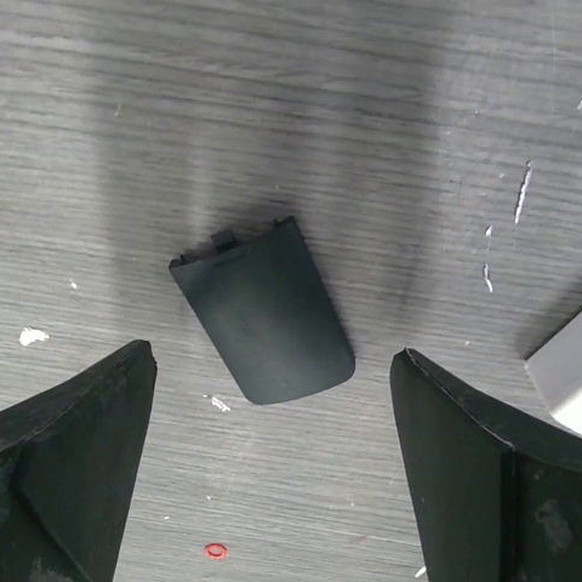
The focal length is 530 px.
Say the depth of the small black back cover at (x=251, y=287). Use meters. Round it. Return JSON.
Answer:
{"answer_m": 0.15}
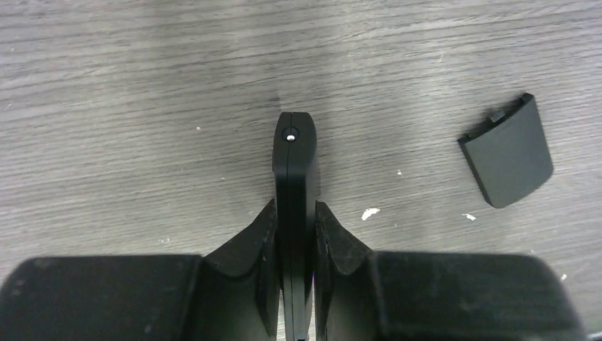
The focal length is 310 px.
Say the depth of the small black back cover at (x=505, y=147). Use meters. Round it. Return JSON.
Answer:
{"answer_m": 0.15}
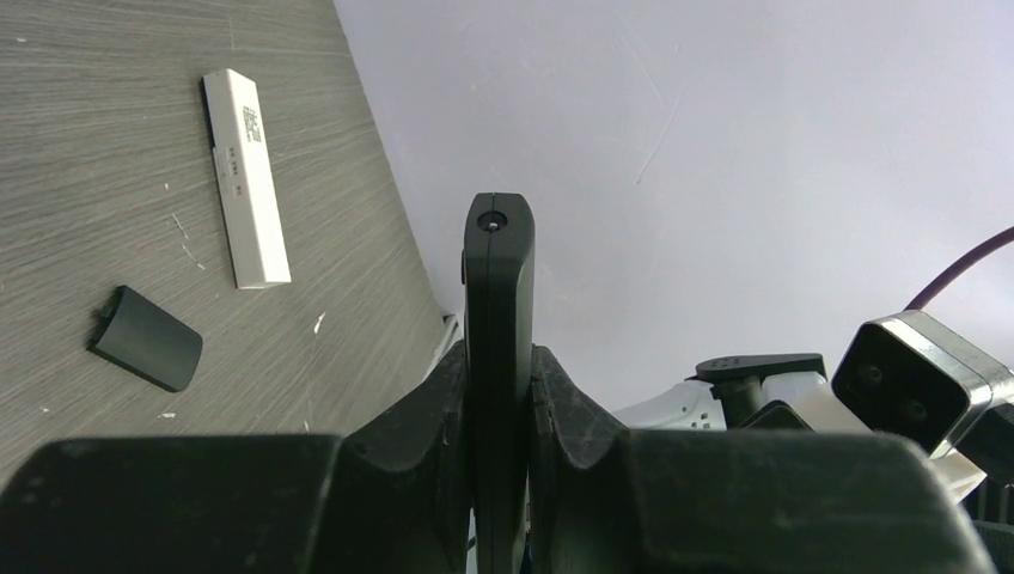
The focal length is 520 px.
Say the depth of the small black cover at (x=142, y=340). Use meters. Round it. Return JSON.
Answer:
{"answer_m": 0.27}
